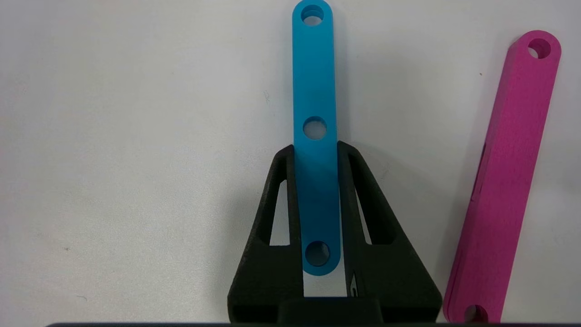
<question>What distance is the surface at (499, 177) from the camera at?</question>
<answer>Approximately 0.115 meters</answer>
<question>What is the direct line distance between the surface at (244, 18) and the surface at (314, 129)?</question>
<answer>Approximately 0.061 meters</answer>
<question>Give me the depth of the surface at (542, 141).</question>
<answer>Approximately 0.123 meters</answer>
